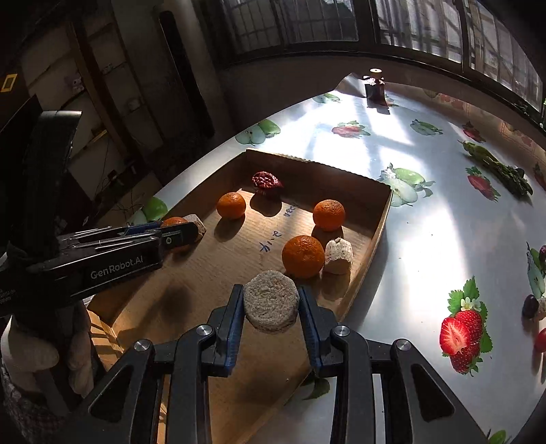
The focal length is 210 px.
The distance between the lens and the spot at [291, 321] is 100 mm.
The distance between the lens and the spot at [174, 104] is 1441 mm.
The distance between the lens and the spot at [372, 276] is 169 mm.
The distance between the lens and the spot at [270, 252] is 204 mm.
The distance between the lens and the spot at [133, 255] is 93 mm.
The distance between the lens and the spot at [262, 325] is 99 mm.
